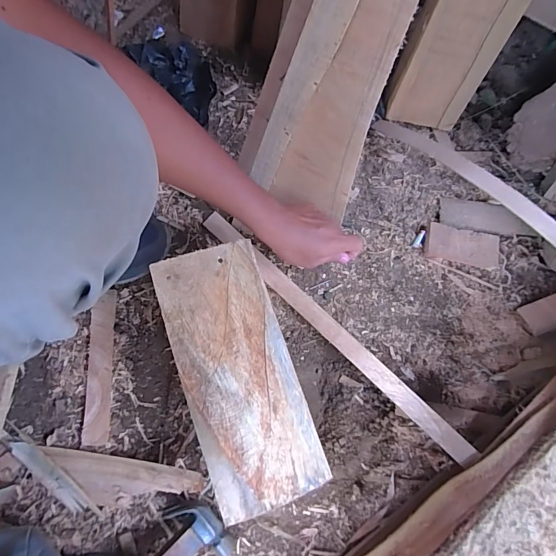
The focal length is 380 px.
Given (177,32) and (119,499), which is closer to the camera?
(119,499)

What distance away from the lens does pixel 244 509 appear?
1.206ft

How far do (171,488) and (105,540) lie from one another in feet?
0.368

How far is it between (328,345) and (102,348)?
0.316 metres

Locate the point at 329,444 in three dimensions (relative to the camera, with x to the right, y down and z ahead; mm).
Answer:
(69, 223, 505)

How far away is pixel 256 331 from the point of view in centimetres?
40.9

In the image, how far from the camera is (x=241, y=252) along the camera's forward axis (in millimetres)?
431

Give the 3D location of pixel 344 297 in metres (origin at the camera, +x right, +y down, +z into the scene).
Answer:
(0.099, 0.030, 0.560)

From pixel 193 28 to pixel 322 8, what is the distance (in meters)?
0.402

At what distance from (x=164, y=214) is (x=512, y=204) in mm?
475

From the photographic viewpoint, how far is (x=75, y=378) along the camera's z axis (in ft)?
1.690

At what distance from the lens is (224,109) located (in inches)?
25.15

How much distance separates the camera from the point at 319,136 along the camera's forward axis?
1.567 feet

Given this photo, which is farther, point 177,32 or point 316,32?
point 177,32

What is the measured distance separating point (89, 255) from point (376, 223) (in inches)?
19.92

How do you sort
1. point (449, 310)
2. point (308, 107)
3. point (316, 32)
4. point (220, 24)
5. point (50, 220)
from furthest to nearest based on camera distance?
point (220, 24) → point (449, 310) → point (308, 107) → point (316, 32) → point (50, 220)

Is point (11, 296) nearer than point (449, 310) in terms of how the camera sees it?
Yes

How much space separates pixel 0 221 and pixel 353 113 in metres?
0.403

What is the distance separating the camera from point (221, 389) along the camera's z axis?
39.0 centimetres

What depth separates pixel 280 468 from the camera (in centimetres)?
37.5

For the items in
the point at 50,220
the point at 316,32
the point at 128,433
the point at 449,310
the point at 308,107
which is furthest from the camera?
the point at 449,310

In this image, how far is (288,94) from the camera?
0.429 metres

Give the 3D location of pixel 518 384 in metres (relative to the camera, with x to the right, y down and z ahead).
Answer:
(0.335, 0.148, 0.522)
